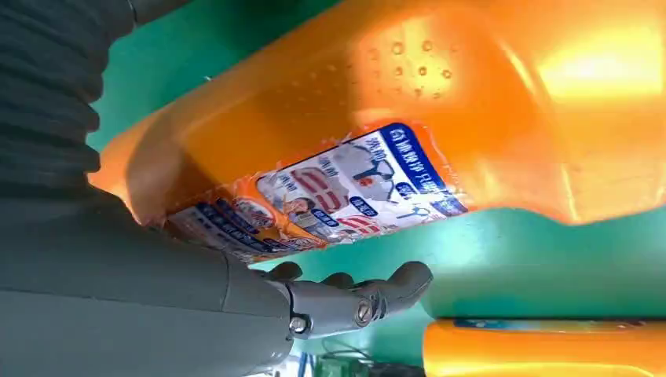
[request] depth of the spot at (465, 309)
Round it. Spell it out.
[reply] twenty-eight centimetres
[request] Please estimate how far the spot at (445, 316) lies from the spot at (603, 281). Round it. Spell it out.
[reply] fourteen centimetres
[request] What's the depth of the spot at (566, 274) in this frame? Round it. Spell it out.
[reply] twenty centimetres
